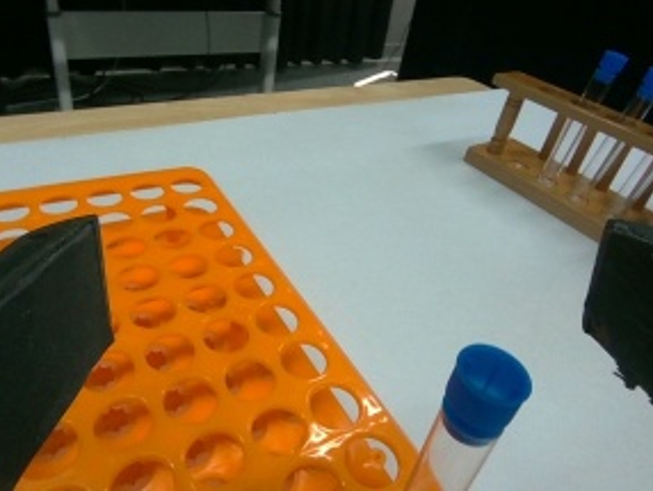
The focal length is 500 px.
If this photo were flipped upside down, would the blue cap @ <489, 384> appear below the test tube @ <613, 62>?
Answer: no
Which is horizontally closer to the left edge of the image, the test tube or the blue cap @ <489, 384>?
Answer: the blue cap
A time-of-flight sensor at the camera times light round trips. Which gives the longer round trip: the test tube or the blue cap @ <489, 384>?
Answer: the test tube
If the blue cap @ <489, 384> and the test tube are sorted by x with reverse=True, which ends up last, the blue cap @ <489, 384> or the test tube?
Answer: the blue cap
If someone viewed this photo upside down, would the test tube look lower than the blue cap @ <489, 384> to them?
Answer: yes
